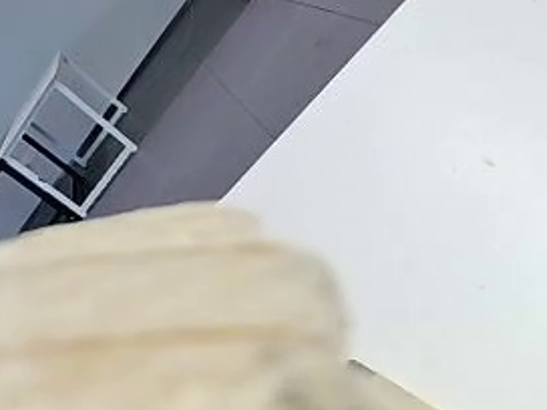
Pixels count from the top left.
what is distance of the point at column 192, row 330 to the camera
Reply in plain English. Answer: The camera sees the point at column 192, row 330 at a depth of 5.0 cm.
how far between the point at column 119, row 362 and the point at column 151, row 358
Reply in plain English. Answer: Measured point to point, the point at column 119, row 362 and the point at column 151, row 358 are 0.3 cm apart.
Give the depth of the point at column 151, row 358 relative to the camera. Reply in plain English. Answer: Seen from the camera, the point at column 151, row 358 lies at a depth of 4.9 cm.
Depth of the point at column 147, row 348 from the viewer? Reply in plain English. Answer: Seen from the camera, the point at column 147, row 348 lies at a depth of 4.9 cm.
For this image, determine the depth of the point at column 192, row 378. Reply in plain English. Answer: From where the picture was taken, the point at column 192, row 378 is about 4.8 cm away.
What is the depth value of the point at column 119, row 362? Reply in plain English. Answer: The z-distance from the camera to the point at column 119, row 362 is 4.8 cm.
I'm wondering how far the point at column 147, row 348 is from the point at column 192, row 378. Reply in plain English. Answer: From the point at column 192, row 378 to the point at column 147, row 348 it is 0.5 cm.
